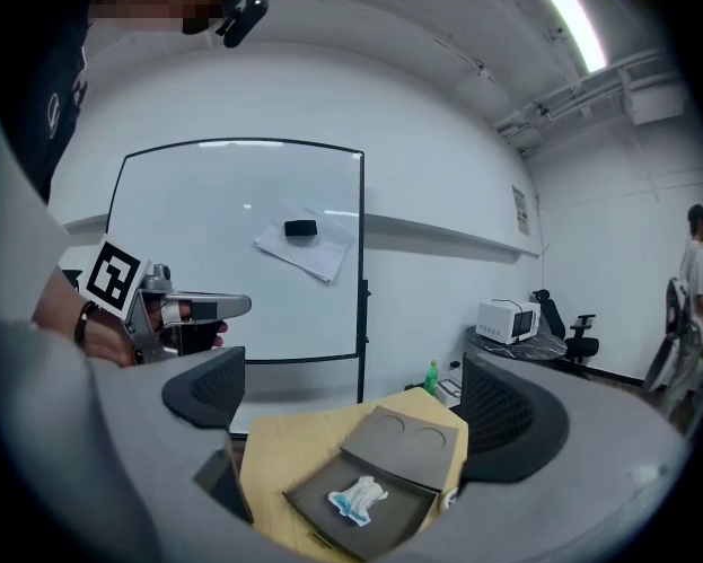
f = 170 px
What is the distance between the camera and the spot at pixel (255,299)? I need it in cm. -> Roughly 56.7 cm from the viewpoint.
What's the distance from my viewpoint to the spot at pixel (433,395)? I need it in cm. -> Roughly 79.2 cm from the viewpoint.
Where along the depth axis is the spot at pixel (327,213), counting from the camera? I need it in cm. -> 62.7 cm, roughly.
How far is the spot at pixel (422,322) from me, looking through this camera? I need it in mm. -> Maybe 1180 mm.
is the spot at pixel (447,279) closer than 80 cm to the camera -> nope
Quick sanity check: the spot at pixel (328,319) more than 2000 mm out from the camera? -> nope
